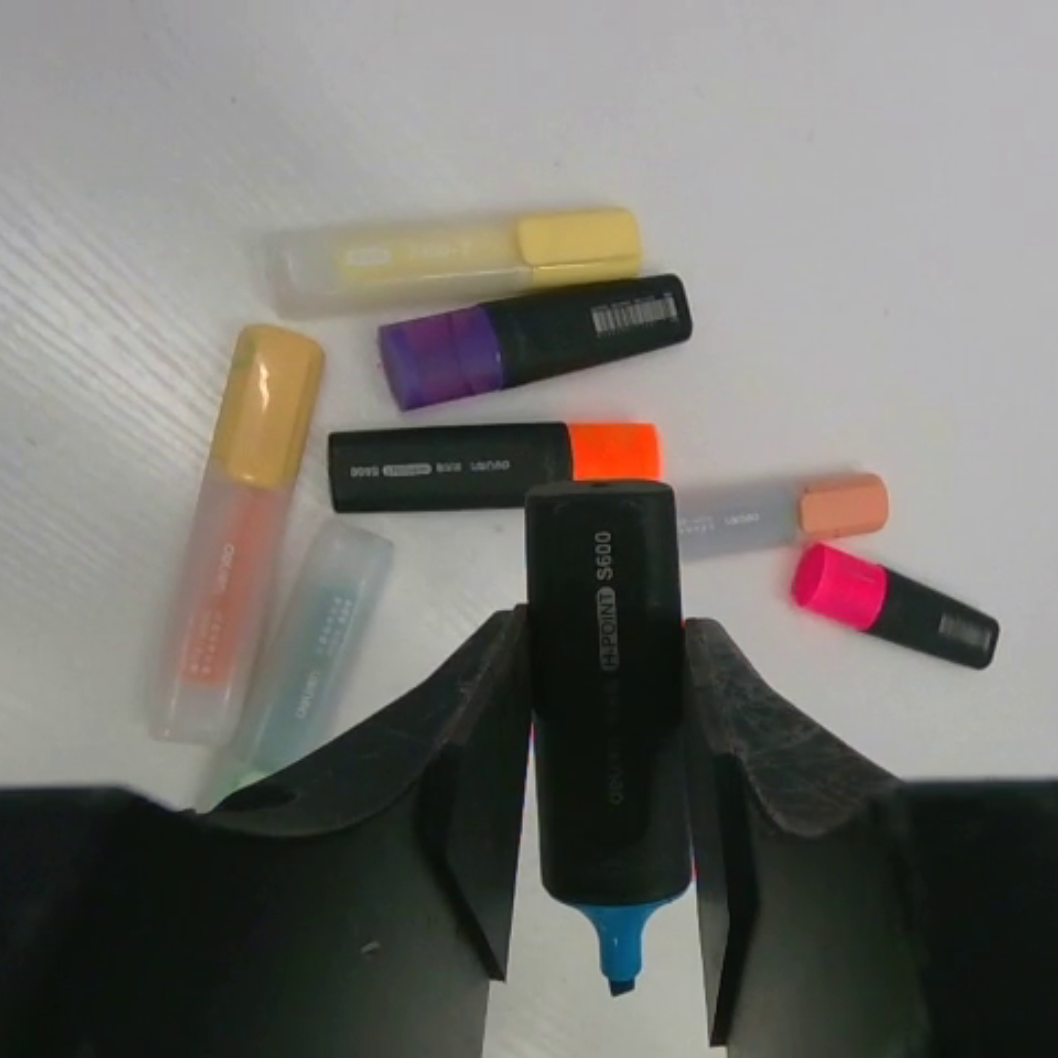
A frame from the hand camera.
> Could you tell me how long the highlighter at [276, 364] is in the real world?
Around 11.7 centimetres.
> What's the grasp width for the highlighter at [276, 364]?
Around 2.3 centimetres.
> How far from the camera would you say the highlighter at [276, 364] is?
Around 23.5 centimetres.
